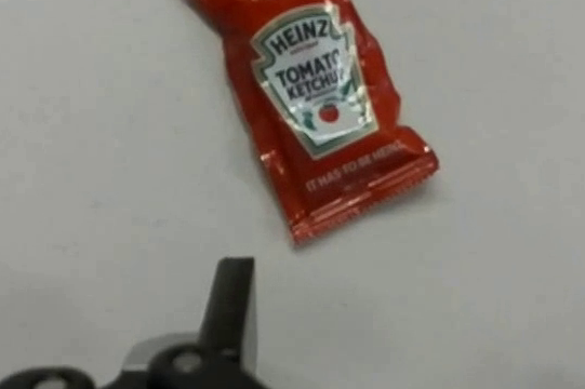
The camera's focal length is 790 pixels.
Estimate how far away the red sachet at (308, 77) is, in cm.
18.7
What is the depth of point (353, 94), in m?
0.187
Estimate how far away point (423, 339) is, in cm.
19.7
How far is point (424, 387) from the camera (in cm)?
19.7
